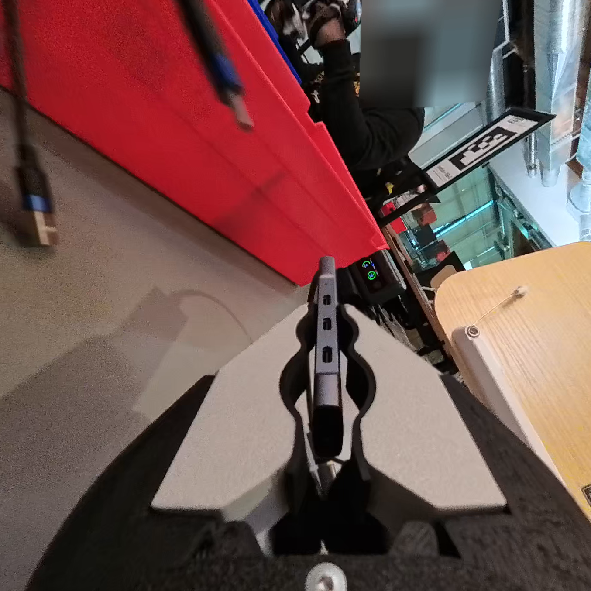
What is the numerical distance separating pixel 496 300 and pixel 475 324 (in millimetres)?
38

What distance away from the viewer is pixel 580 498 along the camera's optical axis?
23.5cm

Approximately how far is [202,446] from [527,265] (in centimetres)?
40.1

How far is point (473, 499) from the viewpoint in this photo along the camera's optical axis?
0.187 ft

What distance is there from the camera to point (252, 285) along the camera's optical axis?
0.987ft

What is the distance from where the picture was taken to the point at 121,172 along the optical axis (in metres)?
0.237

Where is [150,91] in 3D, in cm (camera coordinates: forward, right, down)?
(20.5, -7.2, -10.1)

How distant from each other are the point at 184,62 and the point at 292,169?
85 mm

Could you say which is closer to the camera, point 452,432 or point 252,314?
point 452,432

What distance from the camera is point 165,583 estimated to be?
4.7 cm

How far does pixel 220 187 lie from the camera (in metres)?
0.262

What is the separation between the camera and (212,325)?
0.224 meters

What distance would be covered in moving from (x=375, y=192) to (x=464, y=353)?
1.188 m

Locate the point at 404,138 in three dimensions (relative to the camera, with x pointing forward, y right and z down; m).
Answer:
(1.195, 0.363, -0.500)

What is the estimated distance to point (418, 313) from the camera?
244.0 centimetres

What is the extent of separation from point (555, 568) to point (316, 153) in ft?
0.809

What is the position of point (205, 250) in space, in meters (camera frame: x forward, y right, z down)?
(0.267, -0.063, -0.029)

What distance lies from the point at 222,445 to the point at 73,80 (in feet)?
0.658

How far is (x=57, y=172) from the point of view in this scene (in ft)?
0.630
